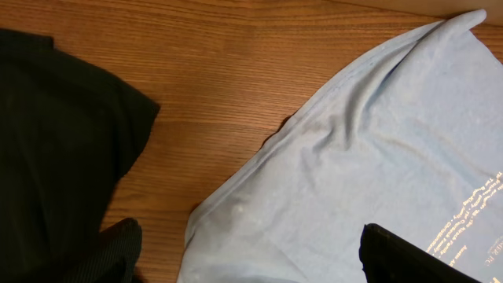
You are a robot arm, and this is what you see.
How far should the hand move laterally to line up with the black garment at pixel (x=77, y=117)?
A) left 7.4 inches
B) right 7.4 inches
Answer: A
Quick check: fingertips to the light blue T-shirt at pixel (x=381, y=156), along the approach axis, how far?
A) 8.1 inches
B) 11.8 inches
Answer: A
Relative to the TCP, is the light blue T-shirt at pixel (x=381, y=156) off to the right?
A) No
B) Yes
Answer: B
How far must the end effector move forward until its tips are level with the black garment at pixel (x=77, y=117)?
A) 7.3 inches
B) 4.0 inches
C) 2.2 inches
D) 13.4 inches
Answer: A
